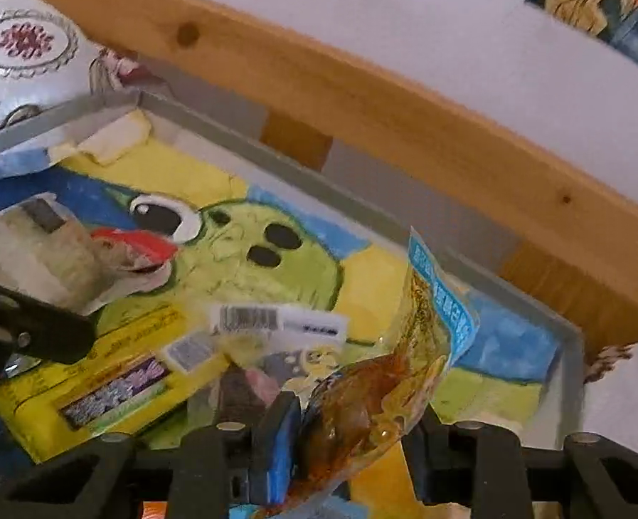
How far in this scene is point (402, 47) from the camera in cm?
37.6

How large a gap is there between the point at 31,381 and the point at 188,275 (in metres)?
0.114

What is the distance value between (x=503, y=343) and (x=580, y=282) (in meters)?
0.070

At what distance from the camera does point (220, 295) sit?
278 mm

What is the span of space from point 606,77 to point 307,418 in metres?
0.335

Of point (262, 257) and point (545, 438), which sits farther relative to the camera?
point (262, 257)

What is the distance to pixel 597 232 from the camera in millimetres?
300

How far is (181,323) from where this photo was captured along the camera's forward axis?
240 millimetres

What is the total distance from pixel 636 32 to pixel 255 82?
10.90 inches

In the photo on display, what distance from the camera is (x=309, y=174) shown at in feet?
1.119

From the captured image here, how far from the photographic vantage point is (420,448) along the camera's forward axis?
101mm

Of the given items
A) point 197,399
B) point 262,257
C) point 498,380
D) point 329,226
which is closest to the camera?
point 197,399

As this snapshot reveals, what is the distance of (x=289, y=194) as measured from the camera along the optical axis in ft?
1.142

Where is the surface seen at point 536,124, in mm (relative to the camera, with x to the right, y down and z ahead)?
(158, -99, 358)

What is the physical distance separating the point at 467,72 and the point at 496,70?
2.1cm

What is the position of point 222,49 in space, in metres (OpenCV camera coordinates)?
(-0.070, -0.149, 0.356)

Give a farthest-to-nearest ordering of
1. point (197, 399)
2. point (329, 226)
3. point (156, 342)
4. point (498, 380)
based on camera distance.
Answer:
point (329, 226) > point (498, 380) > point (156, 342) > point (197, 399)

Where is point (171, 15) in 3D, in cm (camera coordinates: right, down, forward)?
(-11.3, -18.3, 36.1)

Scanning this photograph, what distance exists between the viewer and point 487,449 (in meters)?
0.084

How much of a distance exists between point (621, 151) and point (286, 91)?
0.245 meters

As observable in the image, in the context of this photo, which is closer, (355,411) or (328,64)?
(355,411)

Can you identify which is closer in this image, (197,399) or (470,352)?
(197,399)

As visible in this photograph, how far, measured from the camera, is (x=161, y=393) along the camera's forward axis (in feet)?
0.675
